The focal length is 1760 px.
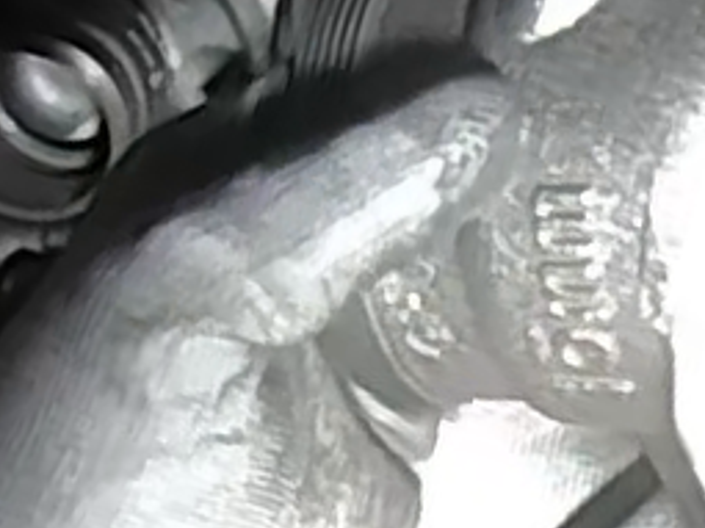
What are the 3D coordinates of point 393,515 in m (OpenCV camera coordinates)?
(0.007, 0.039, 0.282)

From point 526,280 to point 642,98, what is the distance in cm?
3.1

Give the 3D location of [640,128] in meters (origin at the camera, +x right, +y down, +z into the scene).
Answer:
(0.038, -0.018, 0.231)

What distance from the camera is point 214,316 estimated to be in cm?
23.1

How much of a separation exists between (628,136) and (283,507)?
71mm

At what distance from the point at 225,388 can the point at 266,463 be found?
17 millimetres

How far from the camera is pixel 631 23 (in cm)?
23.7

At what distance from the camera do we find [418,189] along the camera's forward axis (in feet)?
0.75

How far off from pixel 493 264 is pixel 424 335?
0.93 inches

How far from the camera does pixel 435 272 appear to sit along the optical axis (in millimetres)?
257

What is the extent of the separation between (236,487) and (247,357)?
0.02m

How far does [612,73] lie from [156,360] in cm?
7.1

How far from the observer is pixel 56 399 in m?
0.23

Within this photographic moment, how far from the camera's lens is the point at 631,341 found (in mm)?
242

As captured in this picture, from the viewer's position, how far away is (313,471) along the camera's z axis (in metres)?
0.26

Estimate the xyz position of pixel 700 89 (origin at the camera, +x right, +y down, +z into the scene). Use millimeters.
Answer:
(46, -23, 230)

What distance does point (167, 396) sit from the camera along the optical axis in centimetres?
22.9

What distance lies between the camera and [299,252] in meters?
0.23
